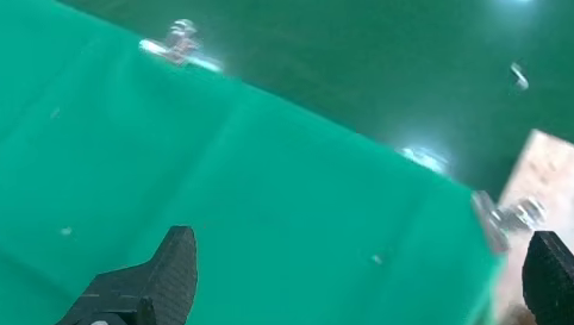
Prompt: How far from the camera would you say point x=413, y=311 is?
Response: Roughly 50.7 cm

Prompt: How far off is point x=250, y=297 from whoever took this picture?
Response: Roughly 55.5 cm

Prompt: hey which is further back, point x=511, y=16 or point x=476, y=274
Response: Point x=511, y=16

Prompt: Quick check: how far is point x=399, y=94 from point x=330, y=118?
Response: Roughly 8.4 cm

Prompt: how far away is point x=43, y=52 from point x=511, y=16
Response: Roughly 60.9 cm

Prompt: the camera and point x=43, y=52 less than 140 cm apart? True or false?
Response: True

